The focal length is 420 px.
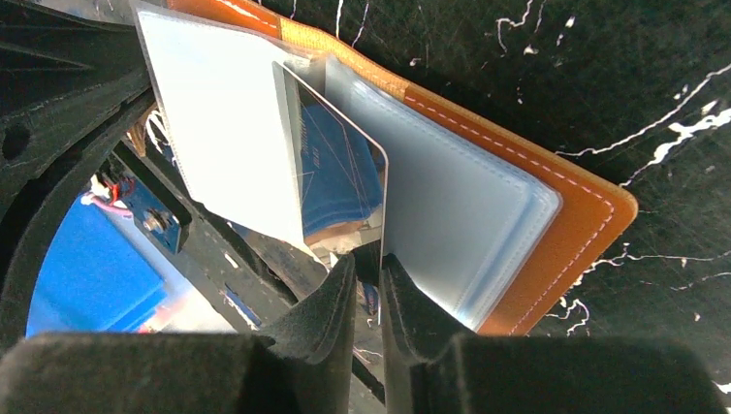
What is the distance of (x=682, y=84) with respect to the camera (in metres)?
0.074

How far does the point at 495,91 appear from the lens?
0.096 metres

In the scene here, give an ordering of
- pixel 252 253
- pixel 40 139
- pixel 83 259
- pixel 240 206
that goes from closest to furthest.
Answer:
pixel 40 139 < pixel 240 206 < pixel 252 253 < pixel 83 259

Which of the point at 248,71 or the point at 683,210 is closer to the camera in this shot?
the point at 683,210

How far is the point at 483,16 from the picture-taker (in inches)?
3.48

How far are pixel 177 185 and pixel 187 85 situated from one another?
138mm

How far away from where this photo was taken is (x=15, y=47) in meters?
0.120

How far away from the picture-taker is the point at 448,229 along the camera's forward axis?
0.120m

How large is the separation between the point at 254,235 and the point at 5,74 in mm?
133

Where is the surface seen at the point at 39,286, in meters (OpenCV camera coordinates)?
(-0.282, 0.069, 0.364)

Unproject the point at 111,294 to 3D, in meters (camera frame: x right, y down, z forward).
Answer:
(-0.236, 0.081, 0.392)

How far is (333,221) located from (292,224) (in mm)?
24

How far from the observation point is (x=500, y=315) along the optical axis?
0.131 meters

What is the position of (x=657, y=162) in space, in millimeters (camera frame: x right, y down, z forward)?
(59, -9, 83)

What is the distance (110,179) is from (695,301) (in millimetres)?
351

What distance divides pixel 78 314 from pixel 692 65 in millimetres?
448

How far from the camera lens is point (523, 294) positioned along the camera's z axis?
0.394 feet

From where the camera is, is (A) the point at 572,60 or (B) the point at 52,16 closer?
(A) the point at 572,60

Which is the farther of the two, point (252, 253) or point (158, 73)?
point (252, 253)

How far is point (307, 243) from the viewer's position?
0.538 ft

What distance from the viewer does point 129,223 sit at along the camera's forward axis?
1.236ft

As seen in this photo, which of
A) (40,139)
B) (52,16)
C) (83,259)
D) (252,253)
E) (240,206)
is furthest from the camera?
(83,259)

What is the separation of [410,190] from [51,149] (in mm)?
99
